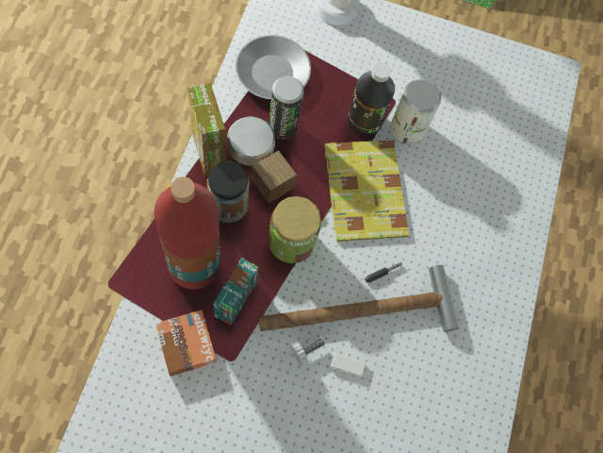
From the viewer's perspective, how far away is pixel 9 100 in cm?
213.5

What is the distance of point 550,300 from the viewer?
6.745ft

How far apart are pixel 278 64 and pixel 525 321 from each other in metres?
0.649

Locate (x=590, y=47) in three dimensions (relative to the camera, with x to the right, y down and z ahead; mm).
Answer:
(964, -596, 2399)

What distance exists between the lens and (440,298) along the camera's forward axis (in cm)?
120.1

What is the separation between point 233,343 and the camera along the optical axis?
3.832ft

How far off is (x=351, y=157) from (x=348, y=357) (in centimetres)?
36.4

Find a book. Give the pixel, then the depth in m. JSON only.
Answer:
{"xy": [366, 191], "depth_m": 1.280}

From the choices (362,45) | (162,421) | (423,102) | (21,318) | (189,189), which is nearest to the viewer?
(189,189)

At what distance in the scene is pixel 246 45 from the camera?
4.439ft

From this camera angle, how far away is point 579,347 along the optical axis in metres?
2.012

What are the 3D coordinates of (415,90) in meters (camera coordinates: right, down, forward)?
(0.195, -0.234, 1.235)

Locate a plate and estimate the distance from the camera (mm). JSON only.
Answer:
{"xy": [270, 63], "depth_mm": 1366}

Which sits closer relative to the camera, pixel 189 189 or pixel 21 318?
pixel 189 189

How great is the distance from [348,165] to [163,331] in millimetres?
439

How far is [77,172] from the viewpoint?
2.071 metres

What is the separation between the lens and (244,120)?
4.202 ft

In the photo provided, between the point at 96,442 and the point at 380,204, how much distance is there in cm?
60.9
